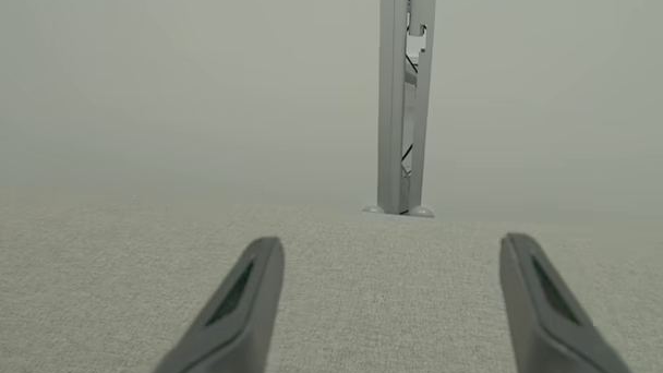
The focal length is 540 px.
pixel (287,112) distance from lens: 761 millimetres
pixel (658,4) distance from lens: 610 millimetres
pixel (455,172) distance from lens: 764 millimetres
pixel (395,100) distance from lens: 730 millimetres
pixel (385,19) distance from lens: 683 millimetres
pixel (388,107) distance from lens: 734 millimetres
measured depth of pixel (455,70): 702 millimetres
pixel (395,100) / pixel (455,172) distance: 138 millimetres
